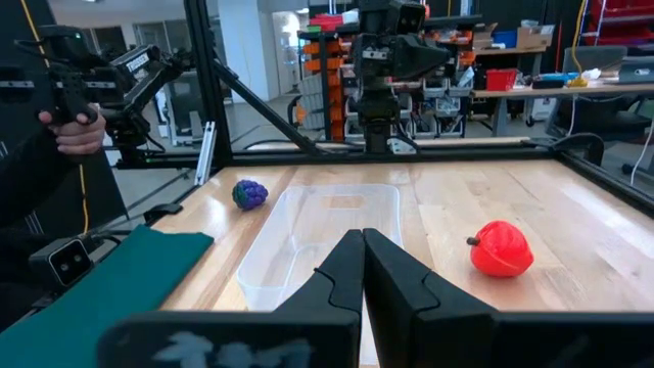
How far are the surface at <599, 264> and the surface at <345, 108> from each other, in cm? Number only.
224.4

How far are the surface at <419, 246> and the surface at <569, 122> from each other, in cm? Number only.
256.8

How far are the surface at <625, 165> and the surface at <558, 282> from each other, in cm? Number only.
307.2

Is the surface at <349, 258> farther from the camera than the surface at <419, 246>? True or false?
False

